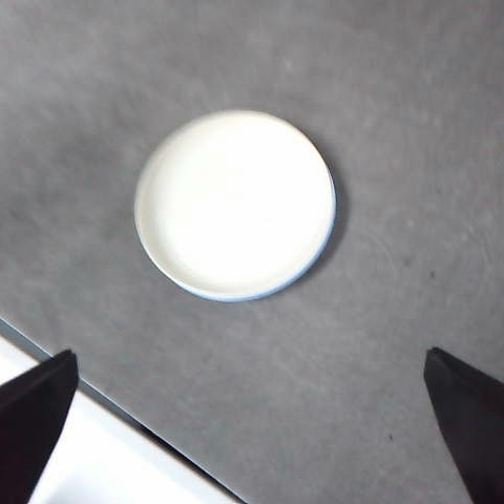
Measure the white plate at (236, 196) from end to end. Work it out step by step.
Physical size ~ 20.3 cm
Edges: (166, 274), (304, 135)
Size in the image = sqrt((304 - 166)**2 + (274 - 135)**2) = 196 px
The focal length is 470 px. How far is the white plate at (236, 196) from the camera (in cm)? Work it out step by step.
Depth = focal length * physical size / size in the image = 470 * 20.3 / 196 = 48.7 cm
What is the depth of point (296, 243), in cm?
47.0
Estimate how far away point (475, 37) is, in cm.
52.2
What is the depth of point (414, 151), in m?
0.488
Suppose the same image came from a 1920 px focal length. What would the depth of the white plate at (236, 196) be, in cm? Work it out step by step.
Depth = focal length * physical size / size in the image = 1920 * 20.3 / 196 = 198.9 cm
